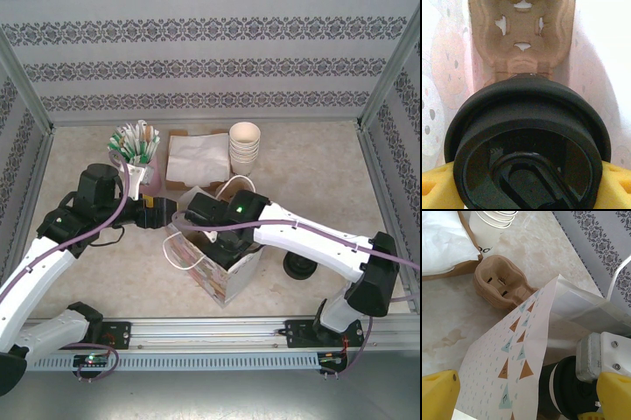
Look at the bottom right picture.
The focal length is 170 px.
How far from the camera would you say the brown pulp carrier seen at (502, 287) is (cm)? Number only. 40.1
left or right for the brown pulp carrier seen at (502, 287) left
